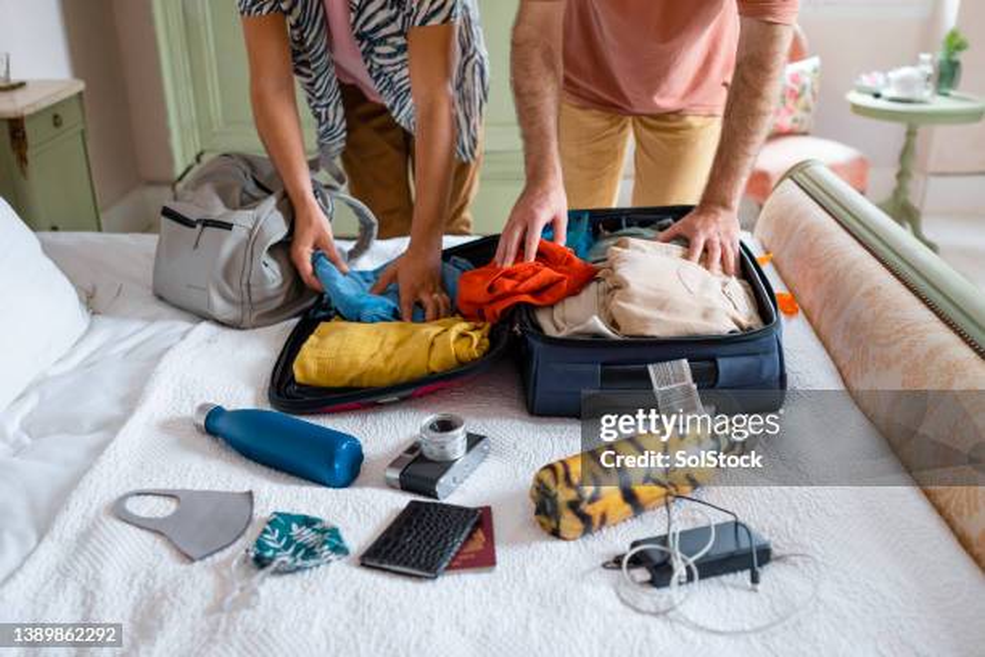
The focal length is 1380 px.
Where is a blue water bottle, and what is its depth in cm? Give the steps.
Position in the image: (285, 443)
Endpoints: (195, 414), (359, 467)
Size in the image = sqrt((359 - 195)^2 + (467 - 414)^2) = 172 px
Physical size ≈ 24.0 cm
Depth = focal length * physical size / size in the image = 1380 * 24.0 / 172 = 192.6 cm
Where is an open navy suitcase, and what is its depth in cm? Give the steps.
Position in the image: (568, 356)
Endpoints: (274, 371), (781, 337)
Size in the image = sqrt((781 - 274)^2 + (371 - 337)^2) = 508 px
Physical size ≈ 73.6 cm
Depth = focal length * physical size / size in the image = 1380 * 73.6 / 508 = 199.9 cm
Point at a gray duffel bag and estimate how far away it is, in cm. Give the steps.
Position in the image: (240, 243)
Endpoints: (155, 274), (359, 202)
Size in the image = sqrt((359 - 155)^2 + (274 - 202)^2) = 216 px
Physical size ≈ 36.9 cm
Depth = focal length * physical size / size in the image = 1380 * 36.9 / 216 = 235.8 cm
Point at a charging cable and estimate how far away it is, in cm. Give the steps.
Position in the image: (691, 569)
Endpoints: (620, 569), (818, 591)
Size in the image = sqrt((818 - 620)^2 + (591 - 569)^2) = 199 px
Physical size ≈ 24.6 cm
Depth = focal length * physical size / size in the image = 1380 * 24.6 / 199 = 170.6 cm
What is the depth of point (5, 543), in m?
1.788
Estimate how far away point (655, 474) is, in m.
1.844
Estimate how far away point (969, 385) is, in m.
1.832
